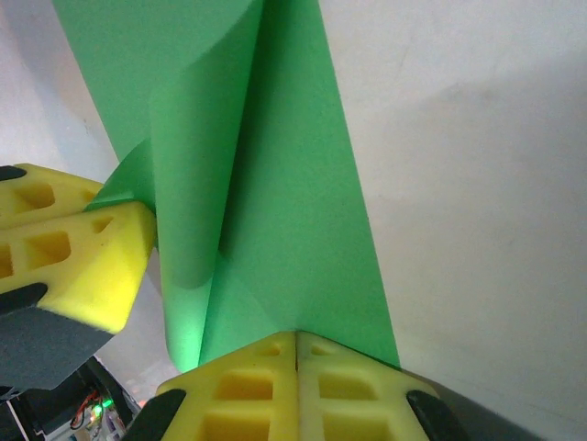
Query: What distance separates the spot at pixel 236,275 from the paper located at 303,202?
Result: The estimated distance from the paper located at 303,202 to the spot at pixel 236,275 is 3.9 centimeters.
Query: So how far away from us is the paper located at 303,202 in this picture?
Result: Looking through the camera, the paper located at 303,202 is about 7.3 centimeters away.
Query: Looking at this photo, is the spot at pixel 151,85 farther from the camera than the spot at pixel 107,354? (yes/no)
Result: No
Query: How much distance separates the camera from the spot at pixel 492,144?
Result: The picture puts the spot at pixel 492,144 at a depth of 4.6 centimeters.
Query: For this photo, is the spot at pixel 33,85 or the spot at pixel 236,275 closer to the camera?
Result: Weighing the spot at pixel 33,85 against the spot at pixel 236,275 for camera distance, the nearer is the spot at pixel 236,275.
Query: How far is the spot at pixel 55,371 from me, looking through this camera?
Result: From the viewpoint of this photo, the spot at pixel 55,371 is 11.0 centimeters away.
